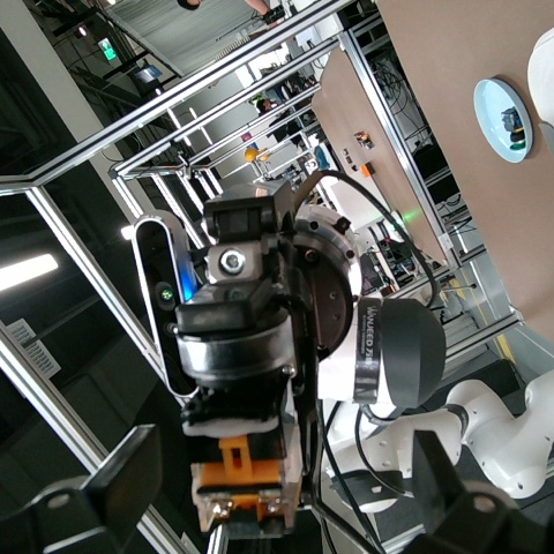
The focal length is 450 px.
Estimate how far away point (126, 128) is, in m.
1.420
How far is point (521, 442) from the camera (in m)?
0.807
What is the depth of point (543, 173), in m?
0.897
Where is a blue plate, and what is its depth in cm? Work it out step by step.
Location: (494, 97)
Endpoints: (484, 79), (523, 159)
Apparent size = sqrt((523 - 484)^2 + (159 - 79)^2) = 89 px
True size ≈ 17.9 cm
Depth = focal length * true size / apparent size = 450 * 17.9 / 89 = 90.5 cm
